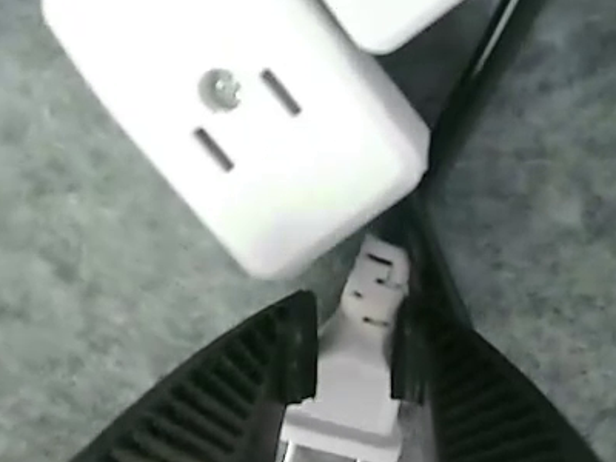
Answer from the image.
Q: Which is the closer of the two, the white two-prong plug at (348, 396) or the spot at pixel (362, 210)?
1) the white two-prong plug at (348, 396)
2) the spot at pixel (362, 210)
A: 2)
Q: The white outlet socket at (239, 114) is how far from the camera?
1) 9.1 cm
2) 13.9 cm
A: 1)
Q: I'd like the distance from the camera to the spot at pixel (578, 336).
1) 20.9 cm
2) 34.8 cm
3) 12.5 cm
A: 3)
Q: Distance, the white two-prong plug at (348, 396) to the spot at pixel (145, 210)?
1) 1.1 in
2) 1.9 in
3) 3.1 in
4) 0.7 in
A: 2)
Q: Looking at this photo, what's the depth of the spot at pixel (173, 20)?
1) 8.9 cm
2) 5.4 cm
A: 1)
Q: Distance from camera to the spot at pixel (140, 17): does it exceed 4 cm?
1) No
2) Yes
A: 2)
